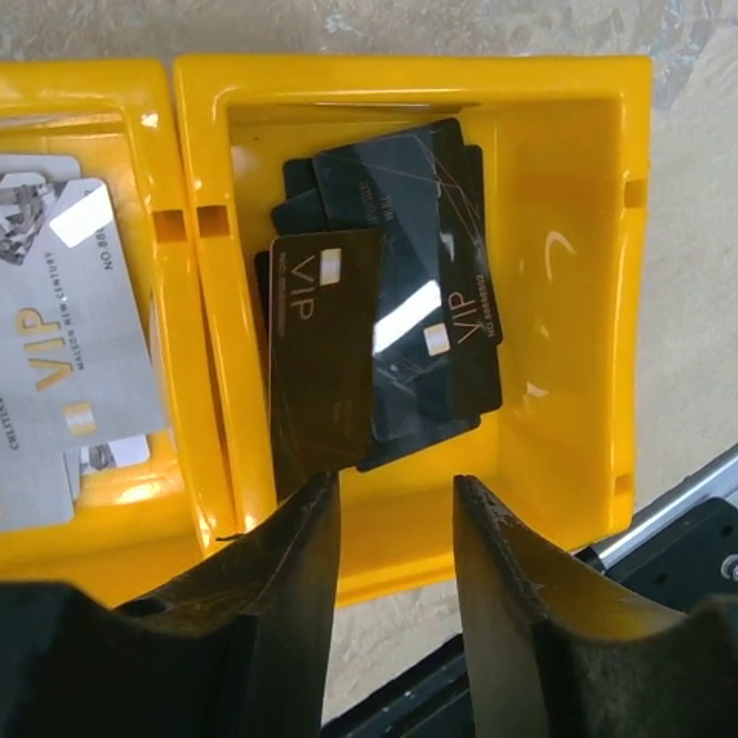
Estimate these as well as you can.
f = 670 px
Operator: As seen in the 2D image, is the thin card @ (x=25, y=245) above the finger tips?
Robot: Yes.
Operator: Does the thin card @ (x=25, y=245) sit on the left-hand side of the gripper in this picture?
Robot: Yes.
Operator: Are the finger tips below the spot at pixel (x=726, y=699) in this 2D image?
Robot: No.
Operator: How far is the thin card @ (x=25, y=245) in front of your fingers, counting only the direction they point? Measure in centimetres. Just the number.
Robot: 9.0
